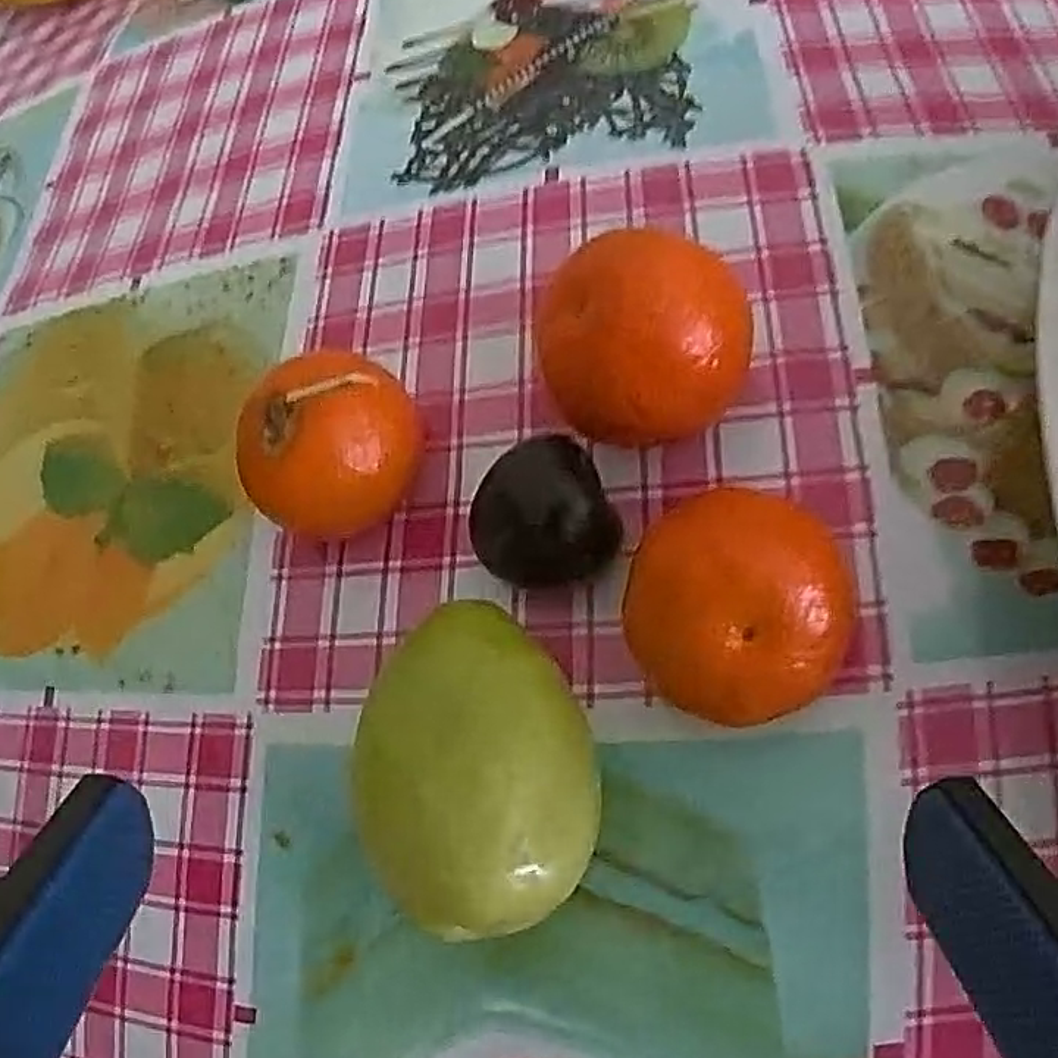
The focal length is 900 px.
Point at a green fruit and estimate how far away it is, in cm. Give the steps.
Location: (472, 773)
Endpoints: (350, 786), (593, 752)
Span in pixels = √((593 − 350)² + (786 − 752)²) = 245 px
True span ≈ 3.7 cm
Depth = focal length × true span ÷ span in pixels = 900 × 3.7 ÷ 245 = 13.6 cm
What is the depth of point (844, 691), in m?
0.144
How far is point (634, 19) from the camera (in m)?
0.221
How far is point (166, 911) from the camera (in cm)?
16.3
